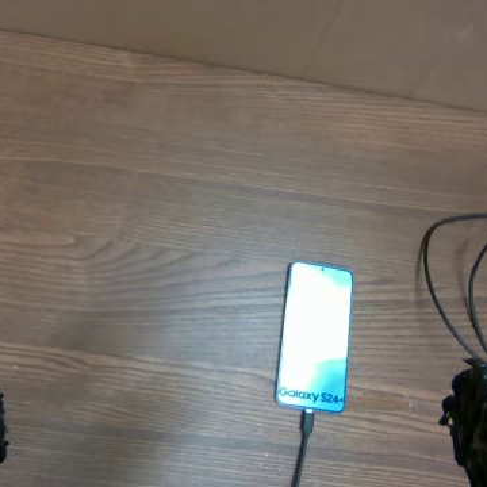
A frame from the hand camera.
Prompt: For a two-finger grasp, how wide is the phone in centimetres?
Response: 7.5

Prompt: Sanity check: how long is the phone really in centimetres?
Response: 15.7

